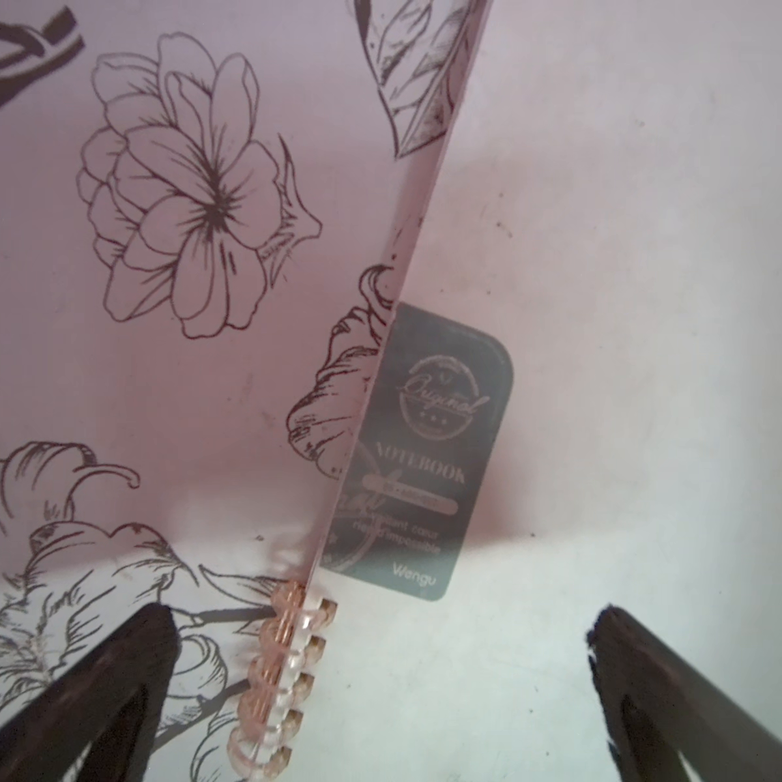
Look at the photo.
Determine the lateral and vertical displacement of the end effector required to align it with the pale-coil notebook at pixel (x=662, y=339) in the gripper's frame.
7.1 centimeters to the right and 4.7 centimeters up
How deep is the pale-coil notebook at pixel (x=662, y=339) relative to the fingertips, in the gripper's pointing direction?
4.3 centimeters
